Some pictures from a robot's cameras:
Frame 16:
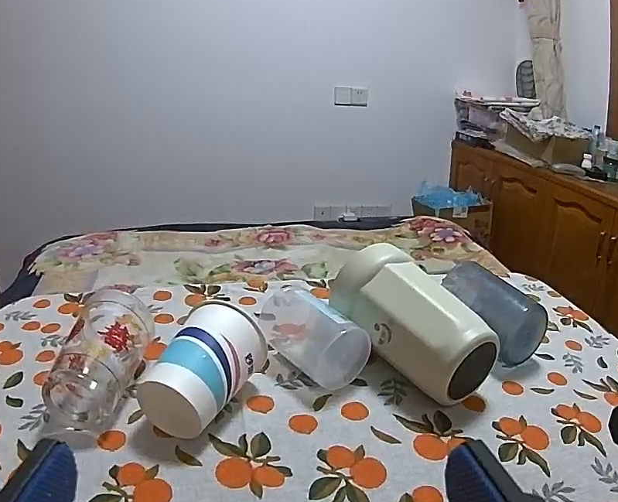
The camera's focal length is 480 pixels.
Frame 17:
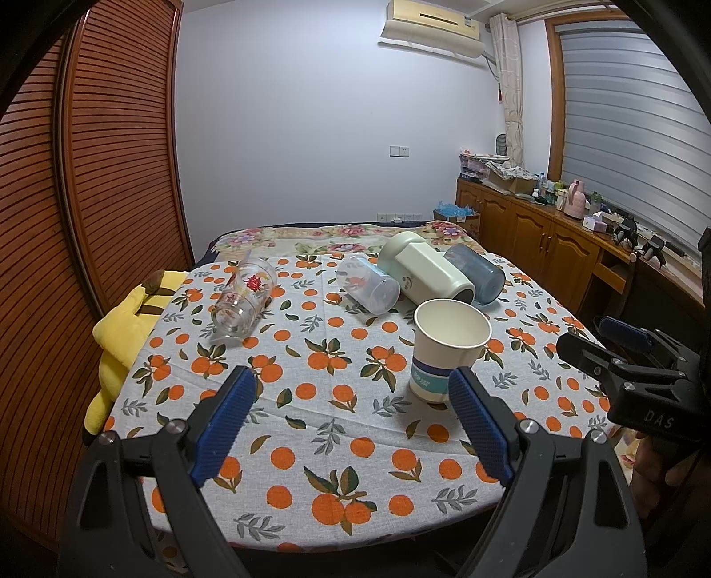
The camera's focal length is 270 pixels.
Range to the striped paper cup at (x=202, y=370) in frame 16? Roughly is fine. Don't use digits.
twenty-nine centimetres
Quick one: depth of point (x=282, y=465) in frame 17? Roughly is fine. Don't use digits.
nineteen centimetres
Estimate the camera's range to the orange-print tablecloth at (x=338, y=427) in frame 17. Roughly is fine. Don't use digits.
twenty-two centimetres
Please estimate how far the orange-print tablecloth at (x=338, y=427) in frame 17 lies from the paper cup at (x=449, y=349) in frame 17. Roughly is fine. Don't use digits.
twelve centimetres
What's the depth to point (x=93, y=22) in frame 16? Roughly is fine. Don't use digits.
one hundred eighty-two centimetres
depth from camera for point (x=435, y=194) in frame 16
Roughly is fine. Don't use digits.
two hundred twenty-two centimetres
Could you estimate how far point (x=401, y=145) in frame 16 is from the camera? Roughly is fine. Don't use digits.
two hundred forty-three centimetres
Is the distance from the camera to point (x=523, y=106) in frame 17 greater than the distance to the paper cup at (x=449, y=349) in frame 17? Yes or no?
yes
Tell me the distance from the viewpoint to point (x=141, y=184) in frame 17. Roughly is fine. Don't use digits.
seventy-four centimetres
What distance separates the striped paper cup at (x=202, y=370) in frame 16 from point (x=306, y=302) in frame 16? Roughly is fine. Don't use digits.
eleven centimetres
